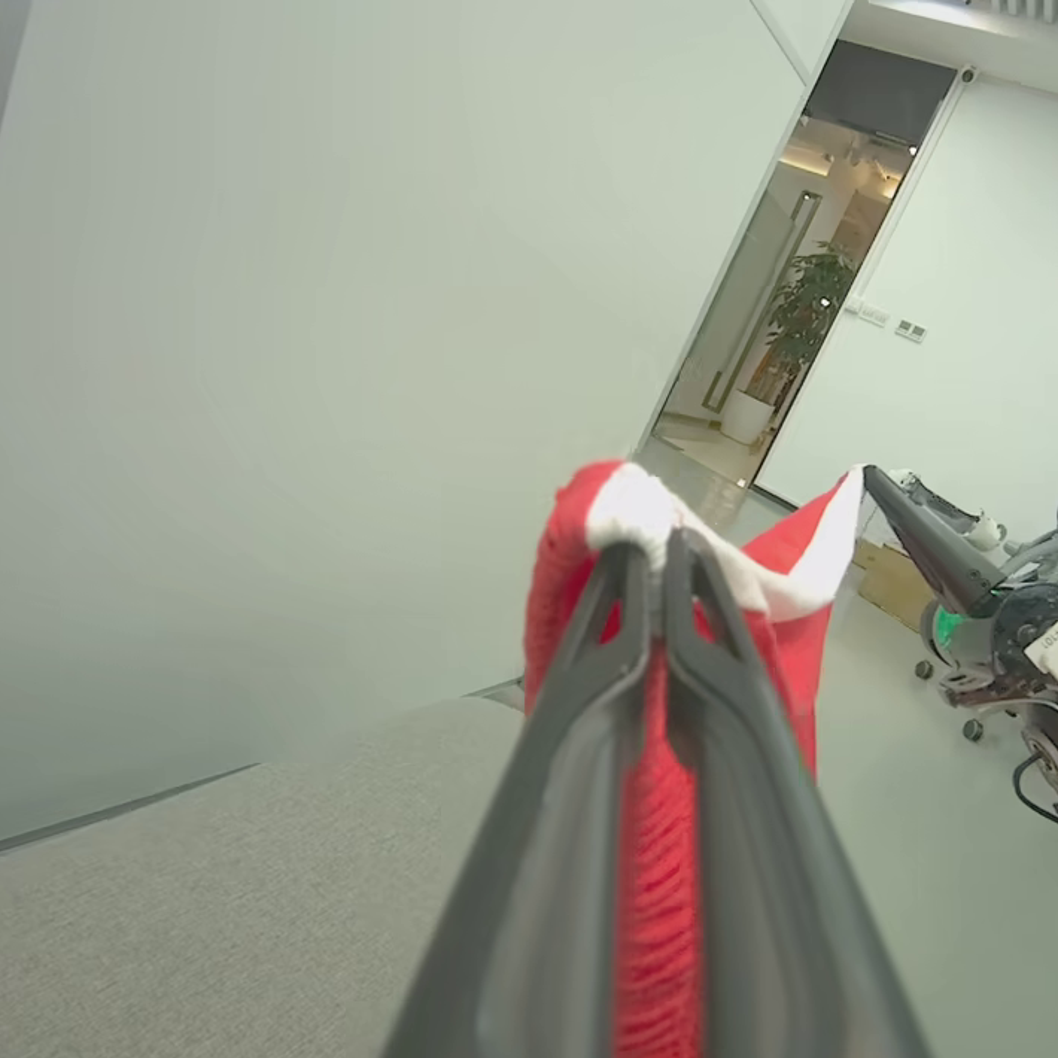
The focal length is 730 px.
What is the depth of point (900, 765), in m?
2.038
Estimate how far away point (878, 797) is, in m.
1.826
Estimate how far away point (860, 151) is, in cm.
394.9
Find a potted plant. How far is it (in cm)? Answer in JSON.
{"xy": [820, 295], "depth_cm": 412.3}
